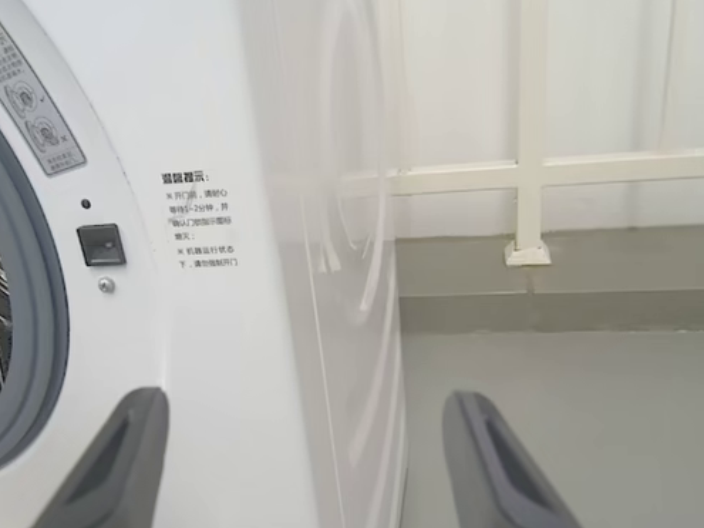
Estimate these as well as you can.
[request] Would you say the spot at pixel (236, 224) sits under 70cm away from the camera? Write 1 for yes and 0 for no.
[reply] 1
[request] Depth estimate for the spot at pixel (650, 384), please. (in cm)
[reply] 99.5cm.
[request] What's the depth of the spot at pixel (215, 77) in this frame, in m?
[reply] 0.293m.
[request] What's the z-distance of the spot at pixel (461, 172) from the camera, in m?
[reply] 1.238m.
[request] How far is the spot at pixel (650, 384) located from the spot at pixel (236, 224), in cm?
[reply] 84.5cm.
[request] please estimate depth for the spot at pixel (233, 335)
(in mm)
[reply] 338mm.
